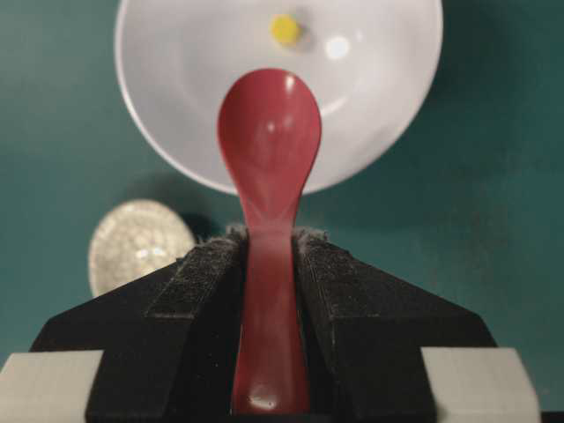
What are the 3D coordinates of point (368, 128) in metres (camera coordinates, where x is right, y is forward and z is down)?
(0.045, 0.286, -0.046)

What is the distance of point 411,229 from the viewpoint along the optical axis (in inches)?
12.47

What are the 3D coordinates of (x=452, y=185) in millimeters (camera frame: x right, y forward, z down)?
(96, 314, -19)

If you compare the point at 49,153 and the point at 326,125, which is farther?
the point at 49,153

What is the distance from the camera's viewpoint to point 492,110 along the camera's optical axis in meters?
0.313

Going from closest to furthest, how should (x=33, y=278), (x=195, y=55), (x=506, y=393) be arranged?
(x=506, y=393)
(x=195, y=55)
(x=33, y=278)

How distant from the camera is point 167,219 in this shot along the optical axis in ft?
1.029

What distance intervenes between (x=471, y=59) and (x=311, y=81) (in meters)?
0.089

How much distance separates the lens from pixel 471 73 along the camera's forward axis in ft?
1.038

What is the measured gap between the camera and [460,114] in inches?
12.44

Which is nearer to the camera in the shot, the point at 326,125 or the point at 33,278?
the point at 326,125

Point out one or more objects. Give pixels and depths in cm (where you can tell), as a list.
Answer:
- white bowl (177, 53): 30.8 cm
- pinkish-red spoon (269, 132)
- yellow hexagonal prism block (284, 29): 31.0 cm
- small speckled teardrop dish (139, 242): 33.3 cm

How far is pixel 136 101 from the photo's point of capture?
0.908ft

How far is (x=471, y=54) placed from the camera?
0.317 meters

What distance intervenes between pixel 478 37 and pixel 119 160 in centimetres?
22.0

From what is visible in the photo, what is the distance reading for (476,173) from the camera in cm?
31.3

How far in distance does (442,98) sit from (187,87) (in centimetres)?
14.1

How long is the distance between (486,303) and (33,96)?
0.299 metres
